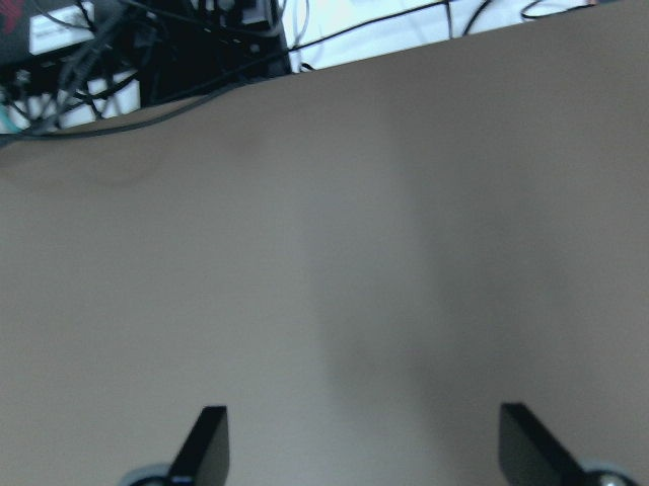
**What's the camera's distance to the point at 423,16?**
Approx. 49 centimeters.

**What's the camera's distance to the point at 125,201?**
Approx. 38 centimeters.

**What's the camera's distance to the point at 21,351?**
Approx. 35 centimeters.

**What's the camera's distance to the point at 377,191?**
Approx. 34 centimeters.

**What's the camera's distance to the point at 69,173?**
Approx. 39 centimeters.

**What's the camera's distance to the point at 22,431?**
Approx. 33 centimeters.

